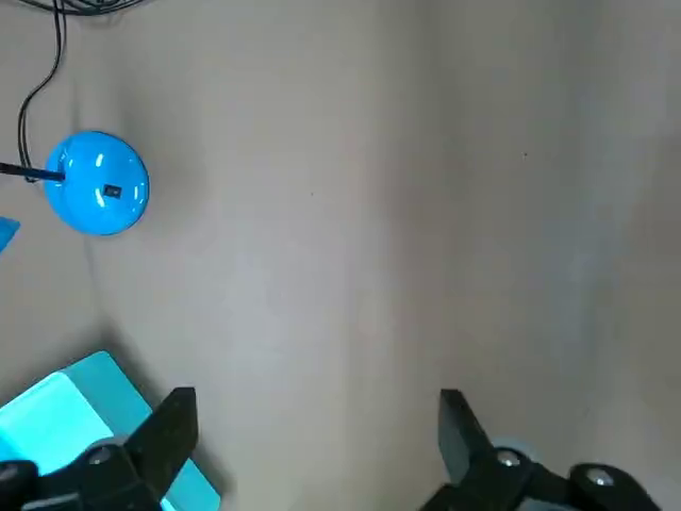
Prompt: How distant is the screw near x=597, y=476 from the gripper fingertips (mm)? Digits only.
Response: 93

